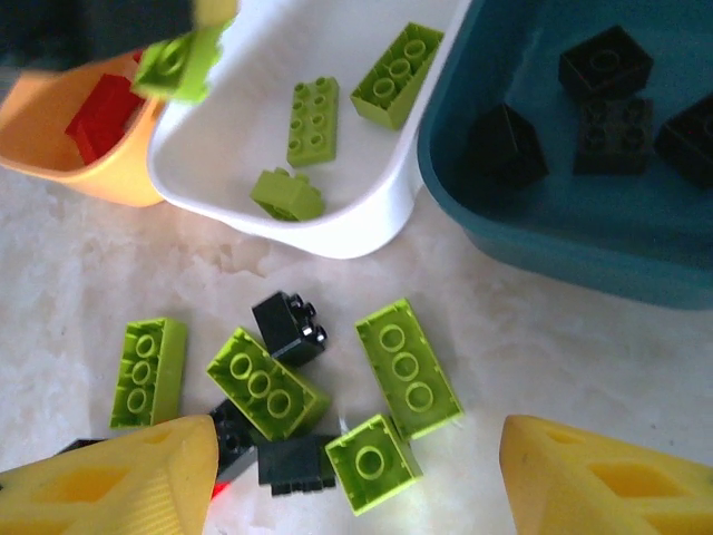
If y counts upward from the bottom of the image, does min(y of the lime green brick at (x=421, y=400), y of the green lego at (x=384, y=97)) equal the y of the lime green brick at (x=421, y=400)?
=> yes
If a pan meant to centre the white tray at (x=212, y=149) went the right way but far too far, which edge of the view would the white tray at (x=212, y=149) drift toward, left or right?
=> right
